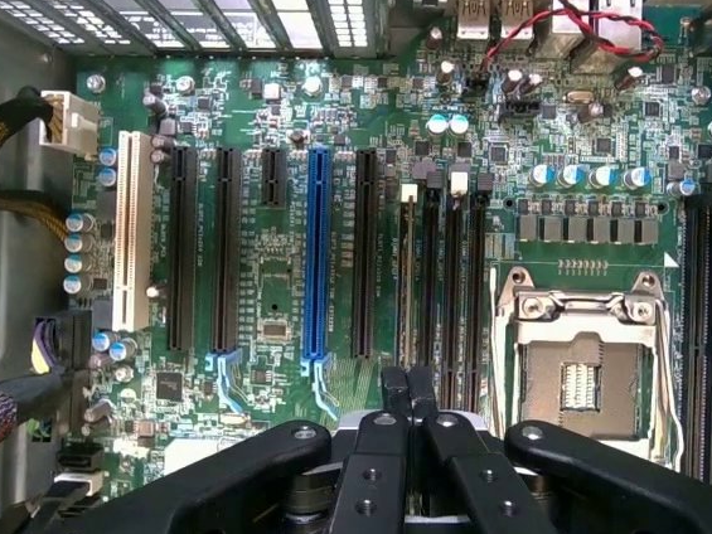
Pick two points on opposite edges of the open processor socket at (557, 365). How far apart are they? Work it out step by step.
Real size ≈ 7.6 cm
Edges: (492, 364), (670, 369)
Apparent size = √((670 − 492)² + (369 − 364)²) = 178 px
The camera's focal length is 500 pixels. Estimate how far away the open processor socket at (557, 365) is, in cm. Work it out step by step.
Depth = focal length × real size ÷ apparent size = 500 × 7.6 ÷ 178 = 21.3 cm
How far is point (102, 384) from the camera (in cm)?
22.5
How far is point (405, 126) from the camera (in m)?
0.22
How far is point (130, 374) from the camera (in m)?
0.22
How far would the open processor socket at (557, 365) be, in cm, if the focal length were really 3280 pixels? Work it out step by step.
Depth = focal length × real size ÷ apparent size = 3280 × 7.6 ÷ 178 = 140.0 cm
